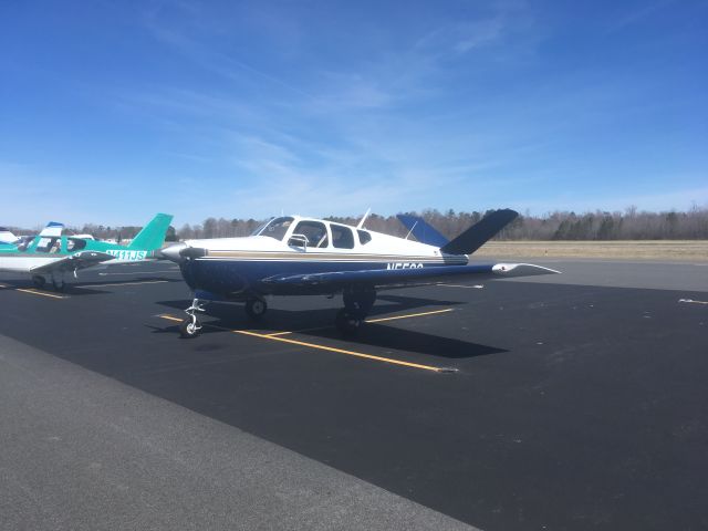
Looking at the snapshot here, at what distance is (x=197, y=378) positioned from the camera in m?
6.66

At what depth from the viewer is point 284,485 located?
12.2ft

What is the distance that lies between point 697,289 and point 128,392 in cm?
1883

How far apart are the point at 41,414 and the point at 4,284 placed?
18086mm

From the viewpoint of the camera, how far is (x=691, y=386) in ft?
20.6

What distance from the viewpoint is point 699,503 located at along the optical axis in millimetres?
3426

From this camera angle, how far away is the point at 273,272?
982 cm

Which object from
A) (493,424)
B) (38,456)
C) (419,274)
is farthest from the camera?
(419,274)

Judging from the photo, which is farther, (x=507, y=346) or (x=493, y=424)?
(x=507, y=346)

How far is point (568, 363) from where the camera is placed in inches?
295

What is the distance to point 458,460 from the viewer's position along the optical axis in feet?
13.6

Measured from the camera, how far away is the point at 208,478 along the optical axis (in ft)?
12.4

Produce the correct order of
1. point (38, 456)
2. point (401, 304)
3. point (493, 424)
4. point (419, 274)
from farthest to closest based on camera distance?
point (401, 304) > point (419, 274) > point (493, 424) > point (38, 456)

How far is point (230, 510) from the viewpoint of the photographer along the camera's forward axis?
3.33 m

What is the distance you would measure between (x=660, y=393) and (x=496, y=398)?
2035mm

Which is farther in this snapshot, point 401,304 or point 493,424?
point 401,304

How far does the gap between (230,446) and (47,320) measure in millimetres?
9280

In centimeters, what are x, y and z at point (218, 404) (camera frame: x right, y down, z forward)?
(-150, 154, 560)

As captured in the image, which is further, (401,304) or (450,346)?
(401,304)

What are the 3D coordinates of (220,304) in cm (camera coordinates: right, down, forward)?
(-369, 109, 1396)

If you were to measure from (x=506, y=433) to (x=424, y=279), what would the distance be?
12.2 feet

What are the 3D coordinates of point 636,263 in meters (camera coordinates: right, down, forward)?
(18.53, -0.11, 33.09)

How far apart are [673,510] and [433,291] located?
14279 mm
